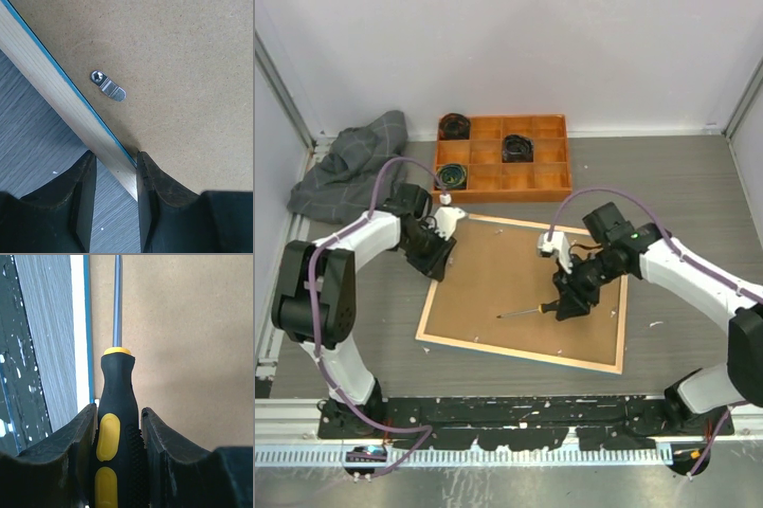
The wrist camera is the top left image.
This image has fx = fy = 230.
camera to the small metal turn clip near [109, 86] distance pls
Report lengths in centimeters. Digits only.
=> 13.2
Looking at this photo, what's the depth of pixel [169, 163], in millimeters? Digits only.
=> 168
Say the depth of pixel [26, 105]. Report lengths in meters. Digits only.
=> 0.133
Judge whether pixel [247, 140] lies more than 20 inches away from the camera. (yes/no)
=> no
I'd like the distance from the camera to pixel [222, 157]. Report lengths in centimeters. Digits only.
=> 17.4
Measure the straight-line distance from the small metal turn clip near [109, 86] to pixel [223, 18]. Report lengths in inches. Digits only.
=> 2.9
